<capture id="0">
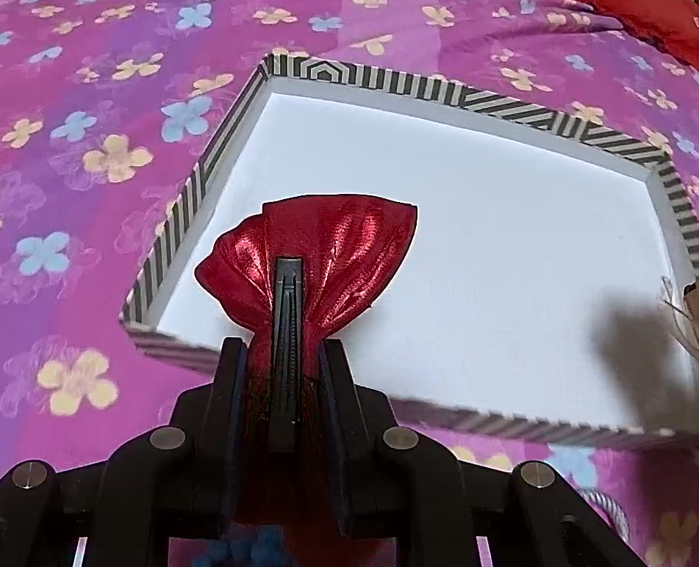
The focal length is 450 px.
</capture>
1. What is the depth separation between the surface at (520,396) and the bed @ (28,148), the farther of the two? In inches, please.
Close to 2.4 inches.
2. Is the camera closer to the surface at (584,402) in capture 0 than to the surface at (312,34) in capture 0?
yes
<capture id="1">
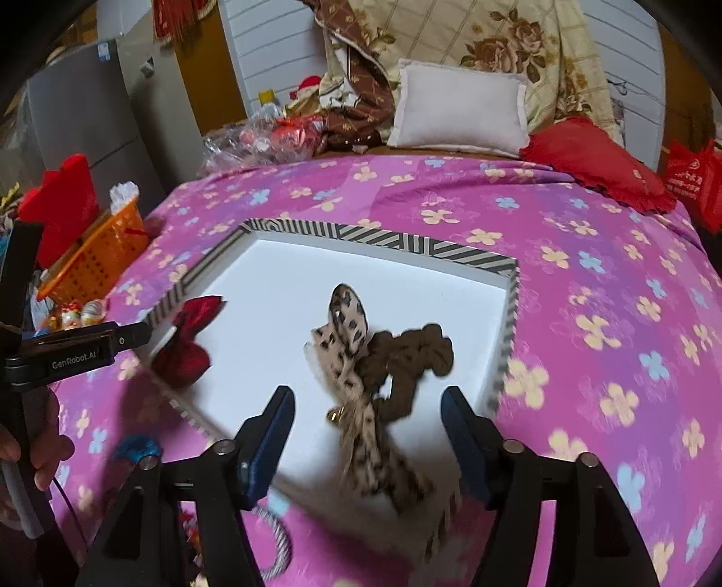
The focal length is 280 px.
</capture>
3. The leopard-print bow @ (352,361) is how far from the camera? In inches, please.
6.7 inches.
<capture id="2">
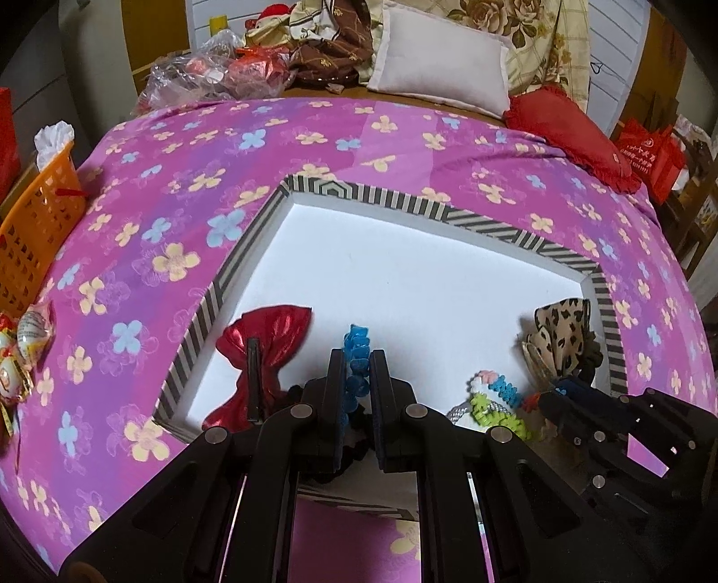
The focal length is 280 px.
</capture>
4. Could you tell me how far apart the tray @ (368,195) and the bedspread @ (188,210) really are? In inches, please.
They're about 7.8 inches apart.
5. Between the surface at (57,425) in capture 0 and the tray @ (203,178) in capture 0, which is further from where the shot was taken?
The more distant is the tray @ (203,178) in capture 0.
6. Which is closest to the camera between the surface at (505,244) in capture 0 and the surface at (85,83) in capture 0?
Pretty sure it's the surface at (505,244) in capture 0.
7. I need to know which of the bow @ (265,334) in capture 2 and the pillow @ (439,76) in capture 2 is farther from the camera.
The farther one is the pillow.
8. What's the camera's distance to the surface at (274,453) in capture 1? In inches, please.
It's 3.2 inches away.
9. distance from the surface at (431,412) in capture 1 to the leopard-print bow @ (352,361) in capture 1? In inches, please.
roughly 2.5 inches
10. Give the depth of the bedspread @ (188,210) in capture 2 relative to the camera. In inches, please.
Approximately 10.1 inches.
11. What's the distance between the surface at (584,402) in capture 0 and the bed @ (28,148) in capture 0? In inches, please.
I get 16.2 inches.
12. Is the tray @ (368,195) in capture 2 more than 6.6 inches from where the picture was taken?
yes
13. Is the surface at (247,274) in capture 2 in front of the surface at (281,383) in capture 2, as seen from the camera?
no
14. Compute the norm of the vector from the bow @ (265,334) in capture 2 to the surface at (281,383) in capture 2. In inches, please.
Roughly 1.3 inches.
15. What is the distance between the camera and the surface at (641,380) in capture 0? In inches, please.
Roughly 8.8 inches.
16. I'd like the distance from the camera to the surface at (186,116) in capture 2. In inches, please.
Looks like 16.7 inches.
